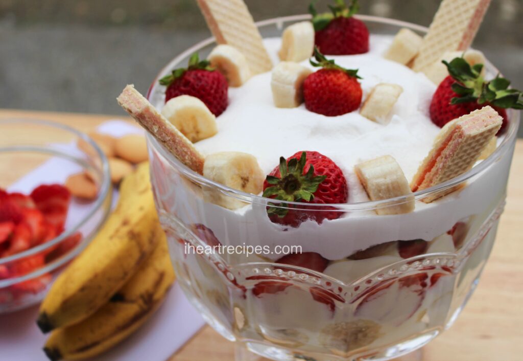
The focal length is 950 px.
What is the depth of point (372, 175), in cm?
45.3
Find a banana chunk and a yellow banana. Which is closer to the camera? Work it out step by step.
Banana chunk: at (232, 176), depth ~ 46.7 cm
Yellow banana: at (104, 257), depth ~ 62.4 cm
Comparison: 46.7 < 62.4
Closer: banana chunk
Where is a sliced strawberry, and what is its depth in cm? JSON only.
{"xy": [394, 300], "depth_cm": 48.5}
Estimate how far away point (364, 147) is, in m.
0.493
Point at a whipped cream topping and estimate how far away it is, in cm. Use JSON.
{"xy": [338, 145], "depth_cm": 49.5}
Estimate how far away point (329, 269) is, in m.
0.463
